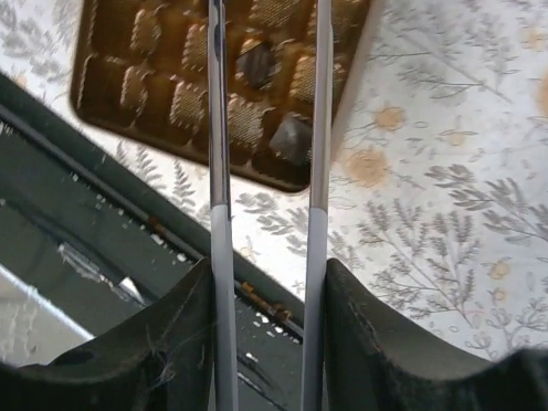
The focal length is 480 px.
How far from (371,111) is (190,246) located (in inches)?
7.20

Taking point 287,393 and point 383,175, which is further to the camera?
point 287,393

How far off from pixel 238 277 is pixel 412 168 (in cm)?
16.3

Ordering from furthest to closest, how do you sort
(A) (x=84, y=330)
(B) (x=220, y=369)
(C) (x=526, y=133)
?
(A) (x=84, y=330)
(C) (x=526, y=133)
(B) (x=220, y=369)

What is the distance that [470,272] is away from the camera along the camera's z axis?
1.137ft

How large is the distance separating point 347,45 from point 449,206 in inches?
5.34

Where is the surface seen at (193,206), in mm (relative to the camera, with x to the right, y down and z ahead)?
(-65, 1, 385)

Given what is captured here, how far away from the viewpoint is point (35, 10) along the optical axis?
378 millimetres

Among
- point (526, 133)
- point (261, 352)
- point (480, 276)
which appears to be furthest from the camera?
point (261, 352)

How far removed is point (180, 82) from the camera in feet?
1.086

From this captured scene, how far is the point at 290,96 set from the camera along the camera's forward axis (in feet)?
1.085

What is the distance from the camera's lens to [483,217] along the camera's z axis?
0.336 m

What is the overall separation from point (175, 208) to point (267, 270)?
0.305 ft

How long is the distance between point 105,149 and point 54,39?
0.314 feet

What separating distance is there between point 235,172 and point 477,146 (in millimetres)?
166

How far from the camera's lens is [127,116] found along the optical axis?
1.083ft

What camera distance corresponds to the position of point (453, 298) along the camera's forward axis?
0.354 meters

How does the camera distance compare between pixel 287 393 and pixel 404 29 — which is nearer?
pixel 404 29

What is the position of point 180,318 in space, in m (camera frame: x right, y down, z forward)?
(-0.018, 0.022, 0.093)

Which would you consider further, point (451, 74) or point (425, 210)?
point (425, 210)

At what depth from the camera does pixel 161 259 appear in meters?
0.403

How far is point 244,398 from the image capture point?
41.0 centimetres

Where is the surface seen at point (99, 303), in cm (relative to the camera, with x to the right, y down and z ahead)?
(-15.5, 8.7, 42.4)
